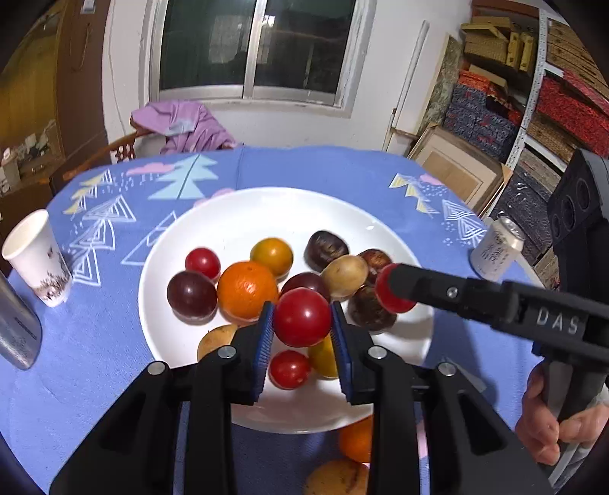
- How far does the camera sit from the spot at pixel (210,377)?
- Depth: 6.4 centimeters.
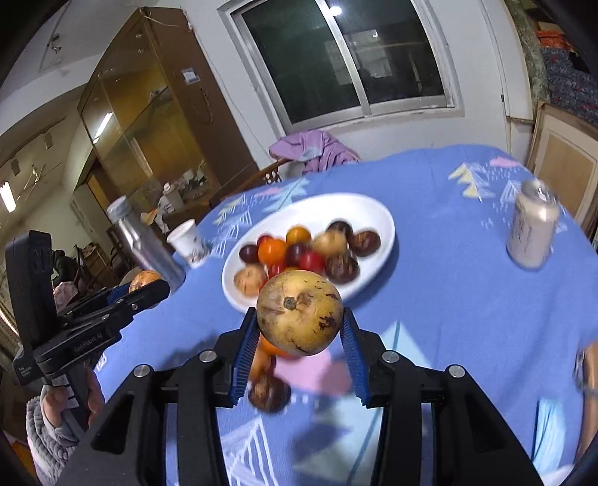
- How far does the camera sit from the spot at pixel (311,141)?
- Depth: 103.4 centimeters.
